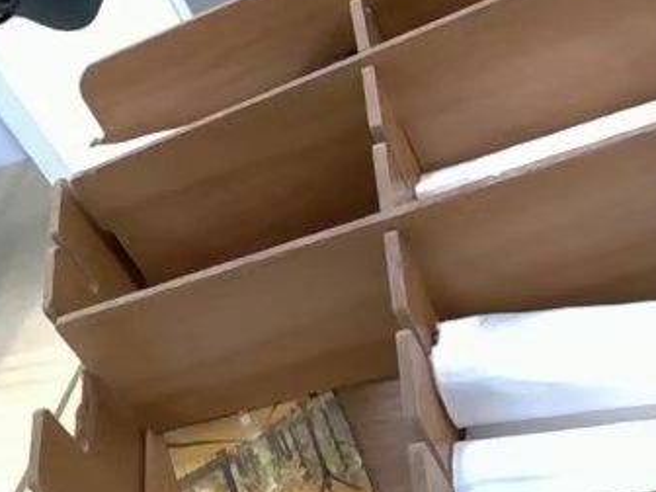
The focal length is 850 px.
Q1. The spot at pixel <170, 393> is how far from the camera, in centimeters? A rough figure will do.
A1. 24

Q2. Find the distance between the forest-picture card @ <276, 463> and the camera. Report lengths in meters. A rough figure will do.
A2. 0.24

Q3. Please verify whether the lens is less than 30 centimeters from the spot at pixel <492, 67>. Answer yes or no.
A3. Yes

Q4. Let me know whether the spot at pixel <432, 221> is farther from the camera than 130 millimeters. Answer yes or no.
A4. Yes

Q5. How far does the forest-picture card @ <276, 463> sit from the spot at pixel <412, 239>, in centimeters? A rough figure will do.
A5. 8

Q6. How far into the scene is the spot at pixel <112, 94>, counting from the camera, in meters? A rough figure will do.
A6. 0.26

